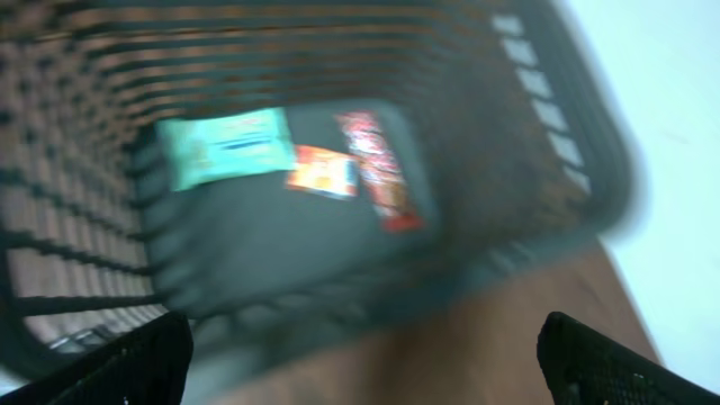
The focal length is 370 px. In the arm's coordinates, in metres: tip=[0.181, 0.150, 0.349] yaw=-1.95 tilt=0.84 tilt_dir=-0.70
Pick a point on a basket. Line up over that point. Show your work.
Basket: at (259, 253)
Where the gripper would land: (296, 329)
Gap right in the image ~ -0.006 m
Gap up in the image ~ 0.079 m
Image right, in the arm's axes = (cos(yaw), sin(yaw)) = (cos(-1.95), sin(-1.95)) = (-0.370, -0.929)
Image up, in the arm's axes = (-sin(yaw), cos(yaw)) = (0.929, -0.370)
Move = gap right * image right + gap up * image up = -0.006 * (-0.370, -0.929) + 0.079 * (0.929, -0.370) = (0.076, -0.024) m
Goal = tip + move = (0.181, 0.150) + (0.076, -0.024) = (0.257, 0.126) m
Length of the move = sqrt(0.076**2 + (-0.024)**2) = 0.080 m
Lined up before the move (within 0.02 m)? 0.080 >= 0.02, so no
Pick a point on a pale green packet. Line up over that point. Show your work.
Pale green packet: at (239, 145)
Where the gripper would land: (296, 329)
Gap right in the image ~ -0.043 m
Gap up in the image ~ 0.202 m
Image right, in the arm's axes = (cos(yaw), sin(yaw)) = (cos(-1.95), sin(-1.95)) = (-0.370, -0.929)
Image up, in the arm's axes = (-sin(yaw), cos(yaw)) = (0.929, -0.370)
Move = gap right * image right + gap up * image up = -0.043 * (-0.370, -0.929) + 0.202 * (0.929, -0.370) = (0.204, -0.035) m
Goal = tip + move = (0.181, 0.150) + (0.204, -0.035) = (0.385, 0.115) m
Length of the move = sqrt(0.204**2 + (-0.035)**2) = 0.207 m
Lined up before the move (within 0.02 m)? 0.207 >= 0.02, so no
